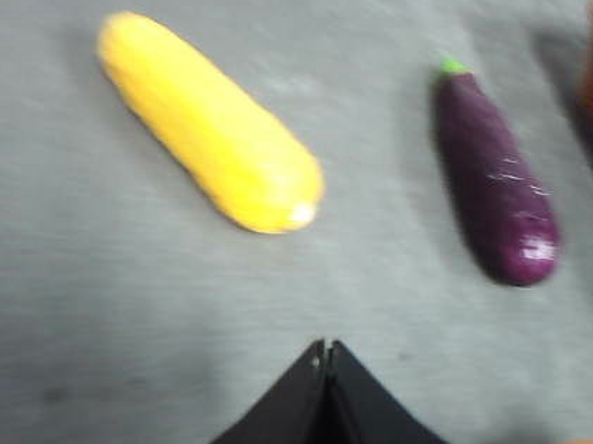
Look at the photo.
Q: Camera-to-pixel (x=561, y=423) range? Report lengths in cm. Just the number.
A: 30.0
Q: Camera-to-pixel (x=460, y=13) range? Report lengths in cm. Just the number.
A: 49.5
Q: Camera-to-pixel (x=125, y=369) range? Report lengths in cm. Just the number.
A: 24.7
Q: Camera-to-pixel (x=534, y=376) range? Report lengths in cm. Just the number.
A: 31.1
